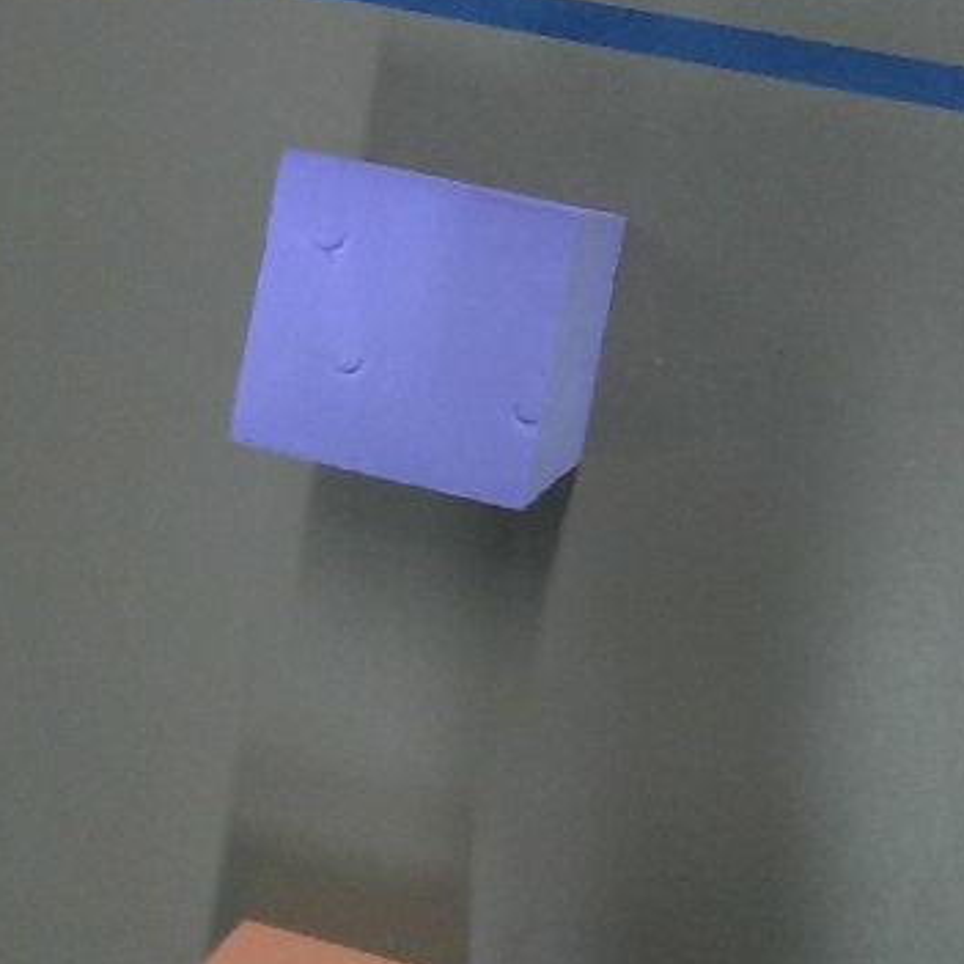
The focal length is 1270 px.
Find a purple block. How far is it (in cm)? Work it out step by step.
Location: (427, 325)
Edge pixels: (396, 481), (456, 182)
Size in the image = sqrt((456 - 396)^2 + (481 - 182)^2) = 305 px
True size: about 6.0 cm
Depth = focal length * true size / size in the image = 1270 * 6.0 / 305 = 25.0 cm
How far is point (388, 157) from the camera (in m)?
0.307
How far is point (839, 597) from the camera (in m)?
0.299
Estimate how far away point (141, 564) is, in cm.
32.0
